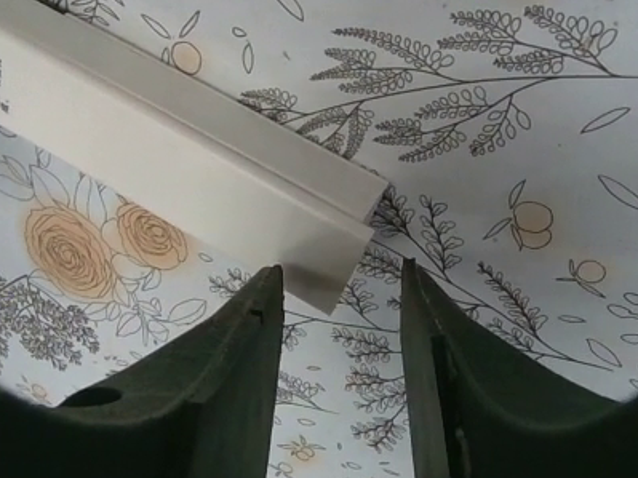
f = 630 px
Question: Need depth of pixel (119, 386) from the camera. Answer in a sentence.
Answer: From the lens, pixel (119, 386) is about 8.2 cm away.

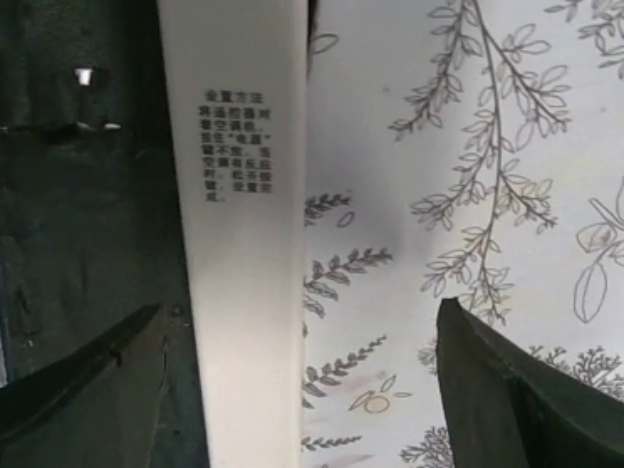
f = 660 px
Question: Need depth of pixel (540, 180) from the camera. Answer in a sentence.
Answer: From the lens, pixel (540, 180) is about 15.2 cm away.

